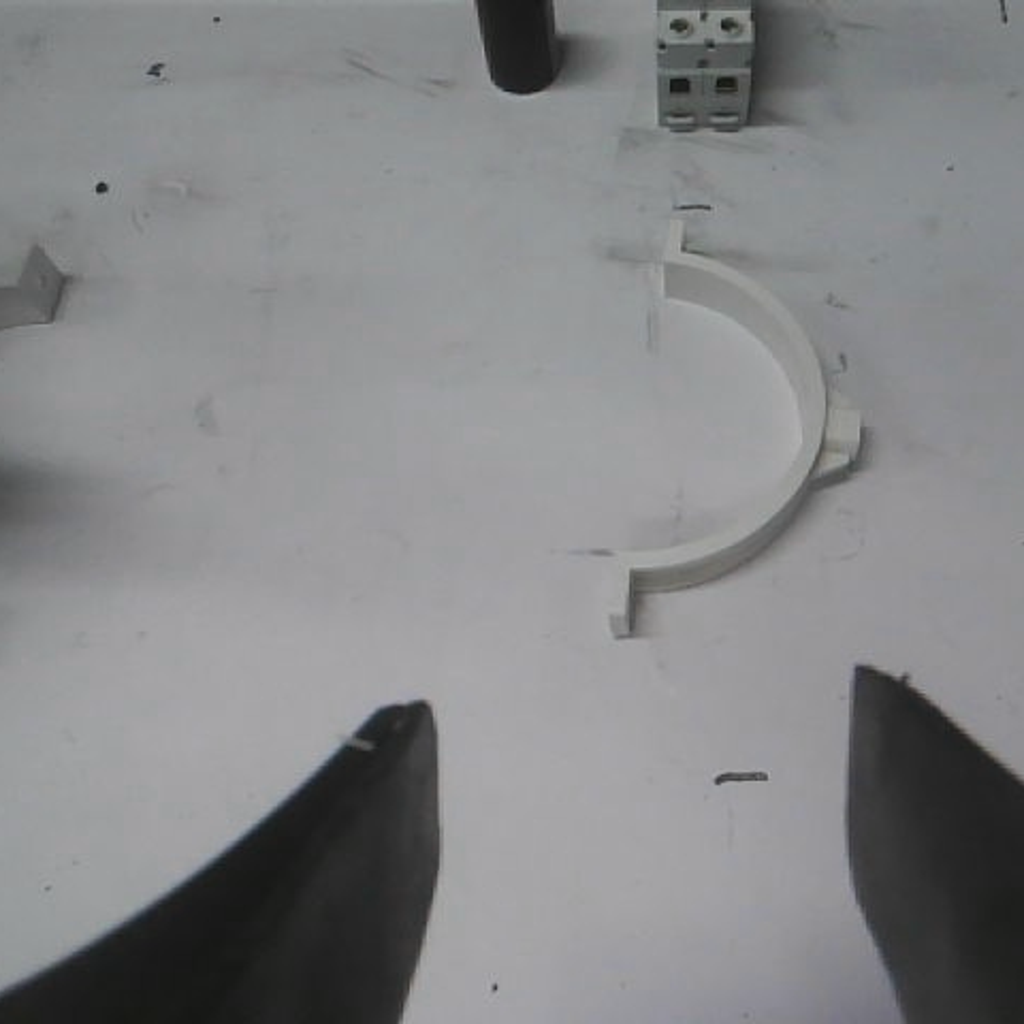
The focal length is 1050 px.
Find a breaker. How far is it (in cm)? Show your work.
Location: (705, 43)
Edges: (658, 65), (749, 65)
Apparent size = 749 - 658 = 91 px
Actual size ≈ 3.4 cm
Distance from the camera = focal length * actual size / apparent size = 1050 * 3.4 / 91 = 39.2 cm
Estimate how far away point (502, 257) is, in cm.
39.8
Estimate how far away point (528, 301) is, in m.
0.389
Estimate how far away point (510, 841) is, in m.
0.303
